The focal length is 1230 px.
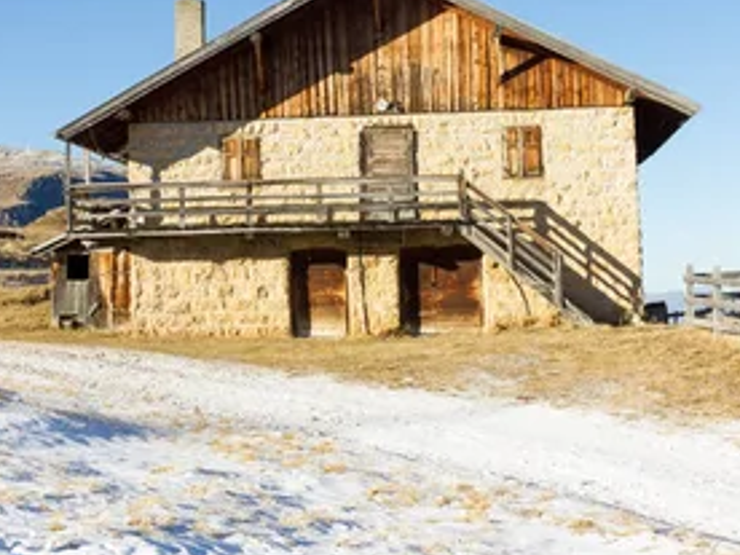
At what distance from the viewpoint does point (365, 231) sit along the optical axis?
93.9 feet

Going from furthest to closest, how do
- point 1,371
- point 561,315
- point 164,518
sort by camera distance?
point 561,315 > point 1,371 > point 164,518

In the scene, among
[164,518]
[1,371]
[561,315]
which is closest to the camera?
[164,518]

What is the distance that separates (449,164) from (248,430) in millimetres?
13994

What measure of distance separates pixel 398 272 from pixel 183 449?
1508cm

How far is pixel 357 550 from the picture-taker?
32.9 feet

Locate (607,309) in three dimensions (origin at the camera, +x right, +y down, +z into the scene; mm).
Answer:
(5564, 752, 28720)

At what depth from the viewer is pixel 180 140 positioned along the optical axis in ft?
96.9

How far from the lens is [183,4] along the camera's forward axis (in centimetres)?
3317

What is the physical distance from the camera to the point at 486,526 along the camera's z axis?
37.5 feet

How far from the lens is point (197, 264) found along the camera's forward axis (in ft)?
96.5

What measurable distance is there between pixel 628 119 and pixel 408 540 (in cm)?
1988

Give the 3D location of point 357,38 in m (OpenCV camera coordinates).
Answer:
(-0.29, -5.69, 29.01)

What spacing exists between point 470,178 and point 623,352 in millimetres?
7030

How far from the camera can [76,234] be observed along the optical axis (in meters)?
28.7

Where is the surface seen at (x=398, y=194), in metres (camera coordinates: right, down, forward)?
(0.66, -1.96, 28.82)

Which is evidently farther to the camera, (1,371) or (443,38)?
(443,38)

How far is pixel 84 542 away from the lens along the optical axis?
30.7ft

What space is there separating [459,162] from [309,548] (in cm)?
1971

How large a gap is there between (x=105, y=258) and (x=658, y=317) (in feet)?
44.1

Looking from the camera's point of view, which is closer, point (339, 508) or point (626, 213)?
point (339, 508)

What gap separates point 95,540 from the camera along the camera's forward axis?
940 centimetres
